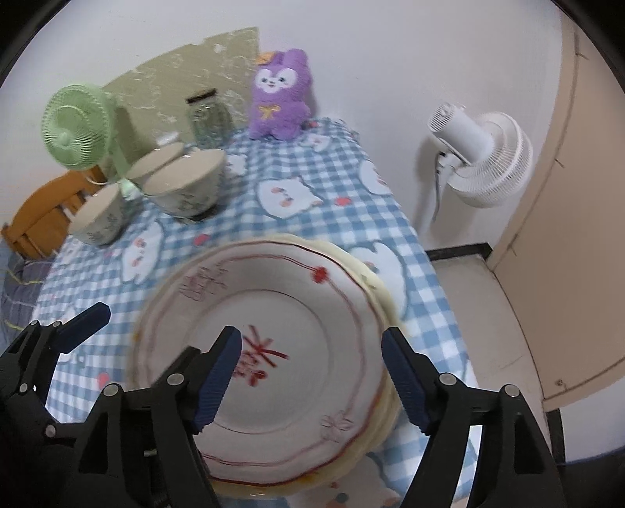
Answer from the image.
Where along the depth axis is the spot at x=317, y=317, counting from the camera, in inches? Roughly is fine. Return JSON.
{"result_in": 7}
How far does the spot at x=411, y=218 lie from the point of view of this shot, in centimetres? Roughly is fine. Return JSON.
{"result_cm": 87}
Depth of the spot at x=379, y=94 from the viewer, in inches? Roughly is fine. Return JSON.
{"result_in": 19}
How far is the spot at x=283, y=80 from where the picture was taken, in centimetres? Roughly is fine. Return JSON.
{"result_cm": 38}
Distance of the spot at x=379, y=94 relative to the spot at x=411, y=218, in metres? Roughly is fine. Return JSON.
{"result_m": 0.51}
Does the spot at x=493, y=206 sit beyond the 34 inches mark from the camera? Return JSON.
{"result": false}
